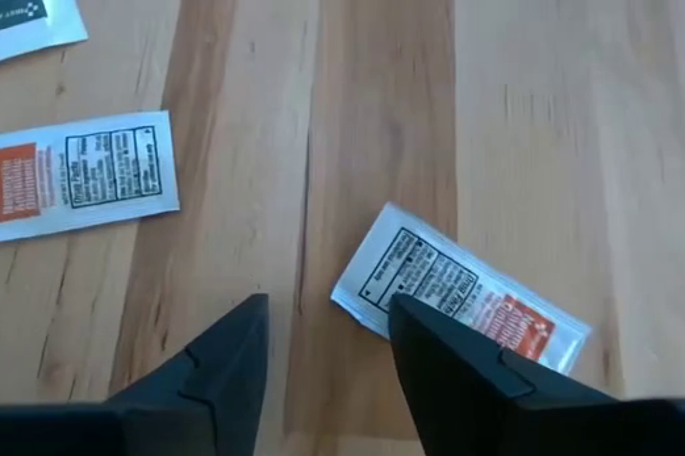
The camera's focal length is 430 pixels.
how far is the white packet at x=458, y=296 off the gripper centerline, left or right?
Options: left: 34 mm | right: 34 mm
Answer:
right: 34 mm
